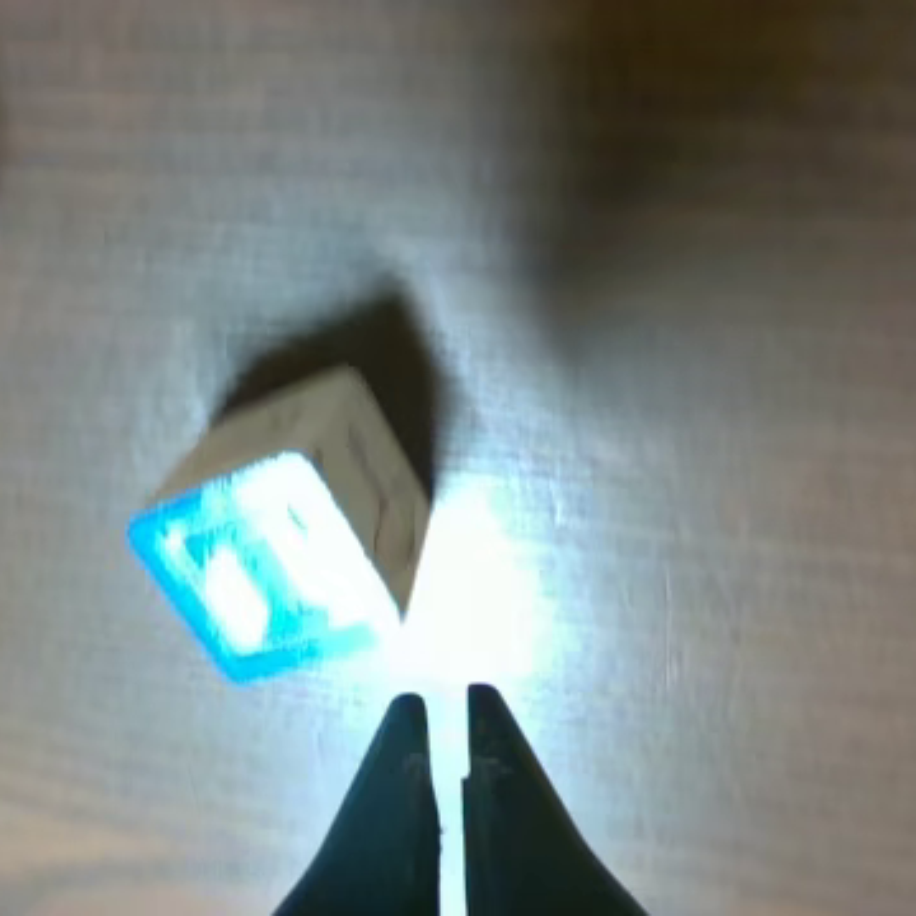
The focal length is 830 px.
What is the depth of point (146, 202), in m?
0.122
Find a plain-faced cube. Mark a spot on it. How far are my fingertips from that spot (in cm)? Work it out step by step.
Where the fingertips would meet: at (420, 757), depth ≈ 9.5 cm
Plain-faced cube: at (281, 535), depth ≈ 10.7 cm
Ahead = object depth - fingertip depth = 10.7 - 9.5 = 1.2 cm
Right of the fingertips ≈ -1.8 cm
Down from the fingertips ≈ -2.4 cm
Straight-line distance = √(ahead² + right² + down²) = √(1.2² + (-1.8)² + (-2.4)²) = 3.2 cm
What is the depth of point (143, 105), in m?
0.115
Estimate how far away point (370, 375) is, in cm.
12.9
